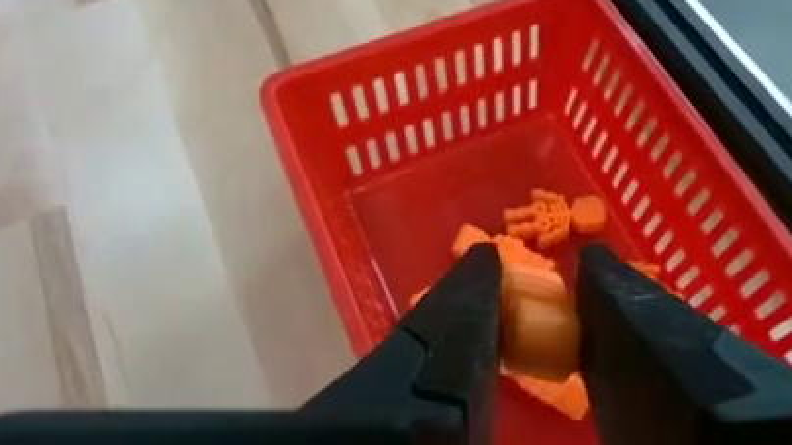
- gripper advance to level with the red basket at x=514, y=98: 14 cm.
